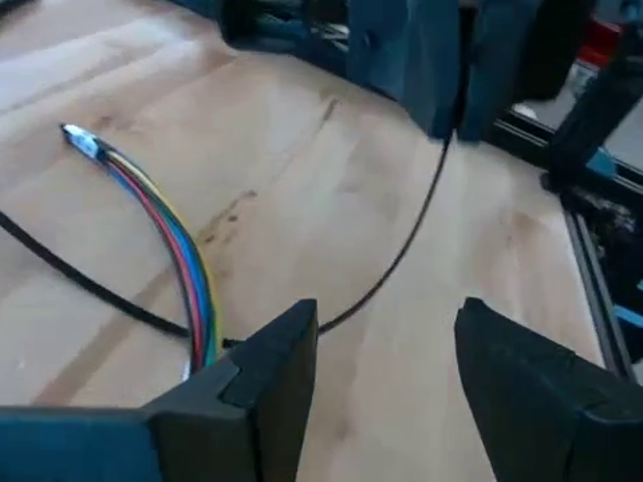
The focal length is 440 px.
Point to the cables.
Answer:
(174, 244)

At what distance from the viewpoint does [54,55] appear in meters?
0.301

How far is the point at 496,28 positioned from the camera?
0.321 feet

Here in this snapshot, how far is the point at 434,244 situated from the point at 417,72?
0.184m

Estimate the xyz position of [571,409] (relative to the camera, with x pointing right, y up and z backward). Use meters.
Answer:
(0.035, -0.024, -0.058)

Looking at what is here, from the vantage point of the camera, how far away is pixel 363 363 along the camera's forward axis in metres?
0.194

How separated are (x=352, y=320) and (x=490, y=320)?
124 millimetres

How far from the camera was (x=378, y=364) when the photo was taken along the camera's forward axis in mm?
196

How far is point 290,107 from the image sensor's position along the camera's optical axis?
1.152 ft

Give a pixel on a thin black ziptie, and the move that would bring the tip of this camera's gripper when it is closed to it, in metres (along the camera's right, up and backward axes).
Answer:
(415, 226), offset (0.047, 0.029, -0.175)

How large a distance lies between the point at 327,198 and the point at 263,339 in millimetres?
201

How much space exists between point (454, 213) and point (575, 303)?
3.91 inches

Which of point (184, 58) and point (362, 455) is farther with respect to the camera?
point (184, 58)

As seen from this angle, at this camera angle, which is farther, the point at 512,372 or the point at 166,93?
the point at 166,93

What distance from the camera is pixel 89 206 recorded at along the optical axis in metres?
0.213

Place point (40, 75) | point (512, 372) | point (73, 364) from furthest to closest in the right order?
point (40, 75) > point (73, 364) > point (512, 372)

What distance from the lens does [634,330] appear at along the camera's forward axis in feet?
1.587

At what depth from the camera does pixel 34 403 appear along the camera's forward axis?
0.145 metres

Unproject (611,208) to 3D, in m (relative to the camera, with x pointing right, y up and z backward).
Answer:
(0.293, 0.033, -0.421)
